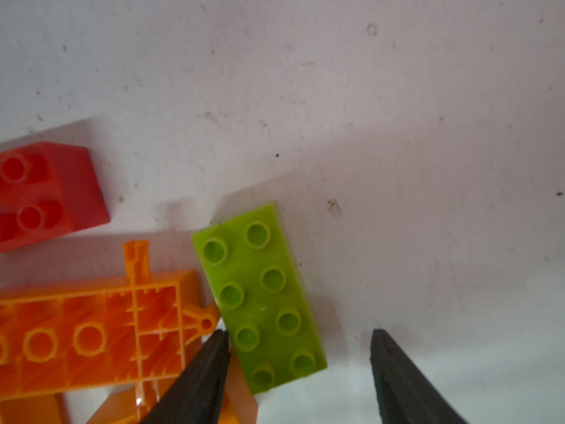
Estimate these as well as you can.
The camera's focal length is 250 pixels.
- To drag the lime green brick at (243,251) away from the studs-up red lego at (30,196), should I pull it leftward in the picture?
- no
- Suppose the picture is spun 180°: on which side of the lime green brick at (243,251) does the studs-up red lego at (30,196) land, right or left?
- right
